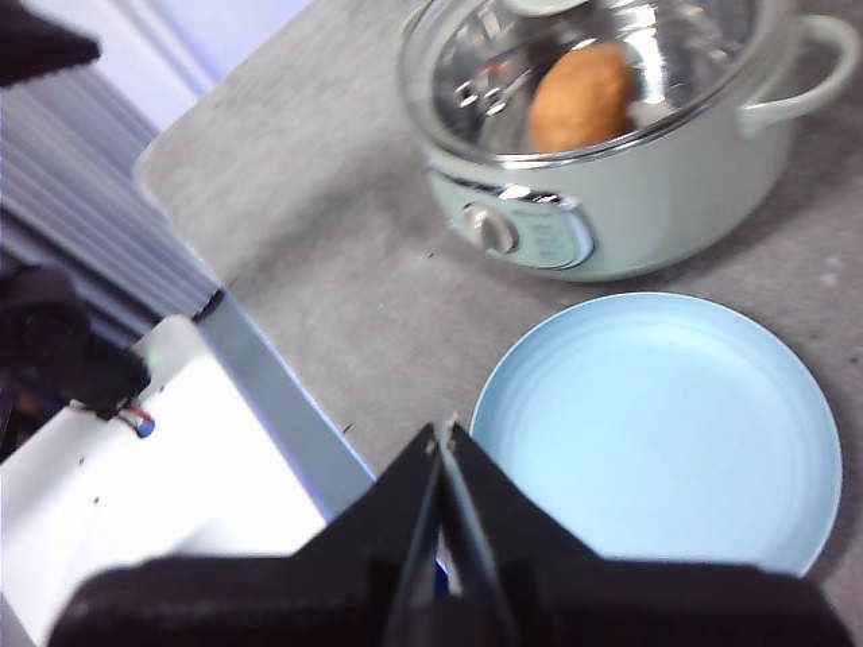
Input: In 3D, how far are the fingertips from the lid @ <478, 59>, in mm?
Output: Around 381 millimeters
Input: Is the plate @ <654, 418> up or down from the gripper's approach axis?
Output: Down
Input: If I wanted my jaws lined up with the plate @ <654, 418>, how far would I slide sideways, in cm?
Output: Right: 12.9 centimeters
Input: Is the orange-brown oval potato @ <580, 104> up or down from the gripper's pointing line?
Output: Up
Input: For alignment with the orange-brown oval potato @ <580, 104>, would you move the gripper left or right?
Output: Right
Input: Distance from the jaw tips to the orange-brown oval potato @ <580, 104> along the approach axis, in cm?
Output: Around 29.3 centimeters
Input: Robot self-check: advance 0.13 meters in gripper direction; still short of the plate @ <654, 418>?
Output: Yes
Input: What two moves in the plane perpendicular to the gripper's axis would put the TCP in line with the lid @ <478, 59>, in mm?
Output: Right: 27 millimeters, up: 90 millimeters
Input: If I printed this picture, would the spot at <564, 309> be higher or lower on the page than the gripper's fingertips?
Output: Higher
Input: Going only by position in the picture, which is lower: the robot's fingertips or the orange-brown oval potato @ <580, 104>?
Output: The robot's fingertips
